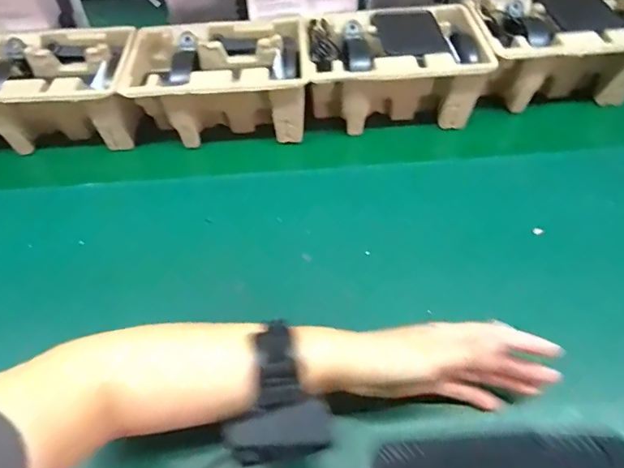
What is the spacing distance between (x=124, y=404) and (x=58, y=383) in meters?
0.044

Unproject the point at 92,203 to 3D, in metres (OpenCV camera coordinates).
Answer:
(-0.260, -0.036, 0.524)

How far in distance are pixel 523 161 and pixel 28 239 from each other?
23.20 inches

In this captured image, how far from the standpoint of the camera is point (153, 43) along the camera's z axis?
22.78 inches

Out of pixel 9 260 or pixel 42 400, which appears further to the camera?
pixel 9 260

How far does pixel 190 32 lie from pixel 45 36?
199mm

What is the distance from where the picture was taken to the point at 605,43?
0.542m

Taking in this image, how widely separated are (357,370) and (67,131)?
0.492 m

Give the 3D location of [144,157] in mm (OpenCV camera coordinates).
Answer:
(-226, -103, 591)

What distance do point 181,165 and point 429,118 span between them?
34.5cm

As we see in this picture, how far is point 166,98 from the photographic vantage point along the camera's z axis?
51.2 centimetres

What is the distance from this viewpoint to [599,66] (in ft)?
2.017

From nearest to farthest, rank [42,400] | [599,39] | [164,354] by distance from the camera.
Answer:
[42,400]
[164,354]
[599,39]

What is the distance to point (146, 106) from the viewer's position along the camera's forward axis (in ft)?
1.860

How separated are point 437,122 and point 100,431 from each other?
20.59 inches

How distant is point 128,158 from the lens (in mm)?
588

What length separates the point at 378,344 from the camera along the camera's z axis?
0.349 metres

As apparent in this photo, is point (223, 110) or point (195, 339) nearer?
point (195, 339)

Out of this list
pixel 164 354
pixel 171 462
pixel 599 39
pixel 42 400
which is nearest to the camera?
pixel 42 400

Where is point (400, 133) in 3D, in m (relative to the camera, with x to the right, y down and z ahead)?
(0.119, -0.138, 0.613)

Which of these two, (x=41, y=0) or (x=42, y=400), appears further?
(x=41, y=0)

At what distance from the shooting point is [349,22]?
584mm

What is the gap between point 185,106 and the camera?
0.532 metres
